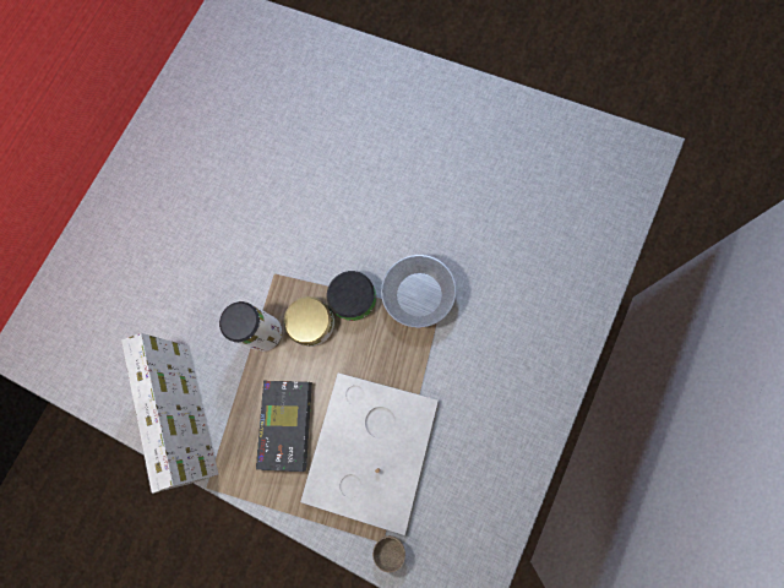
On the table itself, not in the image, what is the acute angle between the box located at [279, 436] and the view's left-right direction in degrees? 88
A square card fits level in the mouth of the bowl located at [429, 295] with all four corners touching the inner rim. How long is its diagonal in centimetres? 12
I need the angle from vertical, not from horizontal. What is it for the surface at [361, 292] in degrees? 90
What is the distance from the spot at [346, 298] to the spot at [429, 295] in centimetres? 15
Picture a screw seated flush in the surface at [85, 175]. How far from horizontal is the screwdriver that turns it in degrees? 0
